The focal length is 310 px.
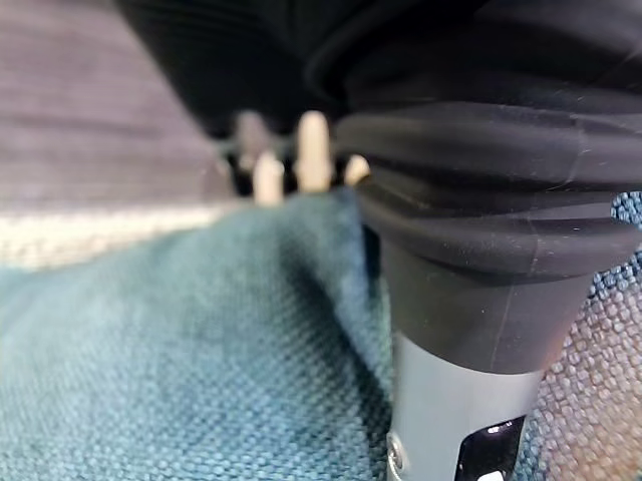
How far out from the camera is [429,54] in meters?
0.07

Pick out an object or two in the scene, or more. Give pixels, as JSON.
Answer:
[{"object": "teal fabric", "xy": [182, 362]}]

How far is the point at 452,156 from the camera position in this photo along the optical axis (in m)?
0.07

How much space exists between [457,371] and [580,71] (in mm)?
68

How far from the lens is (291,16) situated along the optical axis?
0.08 m

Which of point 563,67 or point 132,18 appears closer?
point 563,67

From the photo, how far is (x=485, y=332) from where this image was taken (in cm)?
7.0

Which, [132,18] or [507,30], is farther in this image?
[132,18]

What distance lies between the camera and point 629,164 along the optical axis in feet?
0.21

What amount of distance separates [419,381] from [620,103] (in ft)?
0.25

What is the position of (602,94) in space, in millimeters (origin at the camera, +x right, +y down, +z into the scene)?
(56, -34, 64)

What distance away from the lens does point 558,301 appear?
68mm

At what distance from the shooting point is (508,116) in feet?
0.21

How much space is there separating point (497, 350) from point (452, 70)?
6.2 centimetres

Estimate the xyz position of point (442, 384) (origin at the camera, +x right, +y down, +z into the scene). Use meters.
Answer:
(0.029, 0.032, 0.079)

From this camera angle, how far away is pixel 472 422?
7.9 cm
